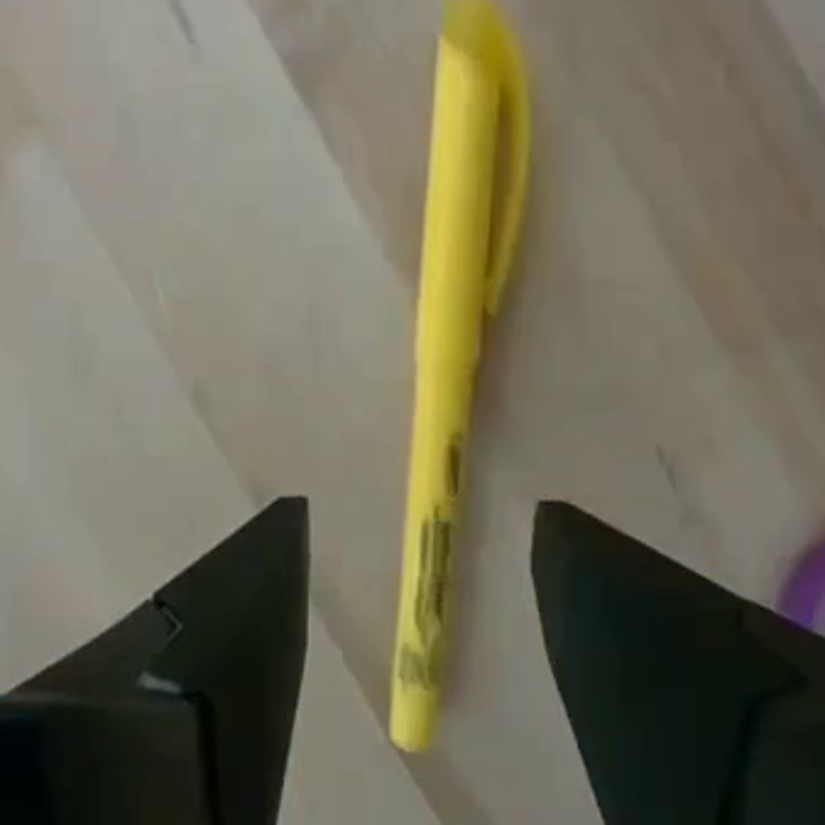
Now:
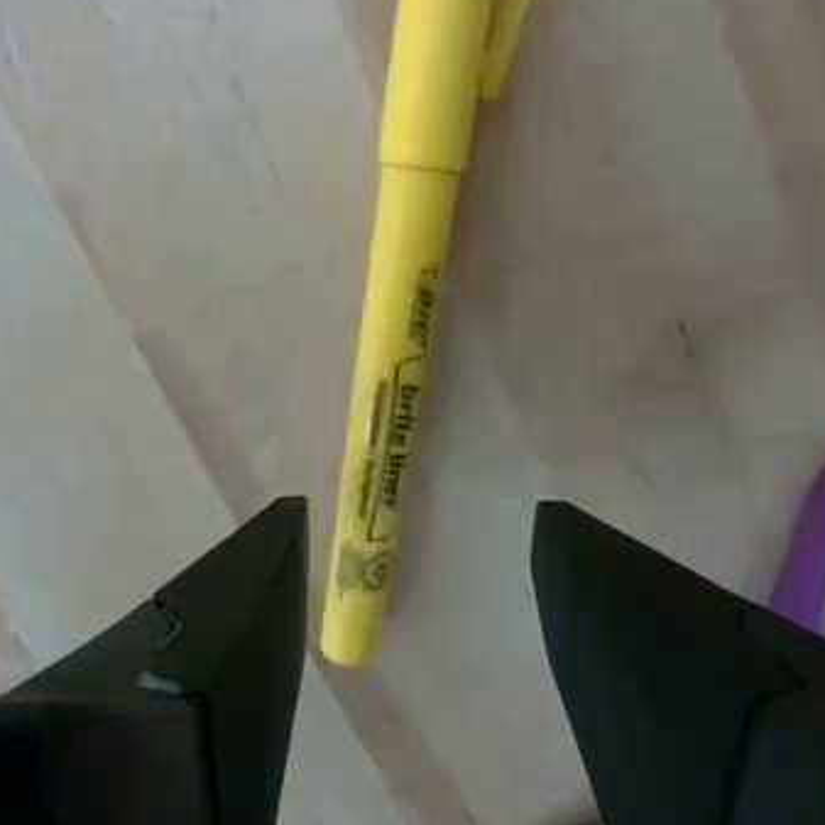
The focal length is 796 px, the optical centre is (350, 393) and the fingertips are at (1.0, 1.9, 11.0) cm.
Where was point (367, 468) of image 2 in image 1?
[418, 587]
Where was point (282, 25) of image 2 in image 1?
[350, 276]
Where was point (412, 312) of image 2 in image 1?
[445, 466]
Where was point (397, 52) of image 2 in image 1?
[424, 284]
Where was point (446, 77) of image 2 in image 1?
[460, 299]
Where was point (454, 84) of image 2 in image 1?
[466, 304]
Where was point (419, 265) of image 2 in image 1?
[448, 432]
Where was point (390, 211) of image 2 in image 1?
[425, 396]
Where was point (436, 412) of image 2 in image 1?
[471, 545]
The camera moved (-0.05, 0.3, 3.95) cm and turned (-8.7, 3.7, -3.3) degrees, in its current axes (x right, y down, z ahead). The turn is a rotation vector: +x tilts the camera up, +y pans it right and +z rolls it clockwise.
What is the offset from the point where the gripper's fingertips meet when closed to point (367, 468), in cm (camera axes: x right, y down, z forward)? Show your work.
Same point in image 1: (418, 587)
Lens distortion: small
Corrected for the turn = (418, 587) rotated by (8.7, -3.7, 3.3) degrees = (358, 464)
Parallax in x = 358 - 367 = -9 px, too small to triangulate
Estimated depth ≈ 11.7 cm
Right of the camera = (x - centre x) × depth / focal length = (367 - 350) × 11.7 / 796 = 0.2 cm
Down from the camera = (y - centre y) × depth / focal length = (468 - 393) × 11.7 / 796 = 1.1 cm
Offset = (right, down, depth) - fingertips = (0.2, 1.1, 11.7) - (1.0, 1.9, 11.0) = (-0.8, -0.8, 0.7) cm
Would the fingertips close on that exact spot? maybe
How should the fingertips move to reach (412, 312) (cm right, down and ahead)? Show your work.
Same point in image 1: (445, 466)
Lens distortion: small
Corrected for the turn = (445, 466) rotated by (8.7, -3.7, 3.3) degrees = (392, 349)
Parallax in y = 349 - 312 = 37 px
Pixels from centre = 349 - 393 = -44 px
Depth = (focal length × move down - pixels from centre × move ahead) / parallax = (796 × 0.3 - (-44) × 3.95) / 37 = (238.8 - (-173.8)) / 37 = 412.6 / 37 = 11.2 cm
Right of the camera = (x - centre x) × depth / focal length = (412 - 350) × 11.2 / 796 = 0.9 cm
Down from the camera = (y - centre y) × depth / focal length = (312 - 393) × 11.2 / 796 = -1.1 cm
Offset = (right, down, depth) - fingertips = (0.9, -1.1, 11.2) - (1.0, 1.9, 11.0) = (-0.1, -3.0, 0.2) cm
Would the fingertips close on that exact spot? no
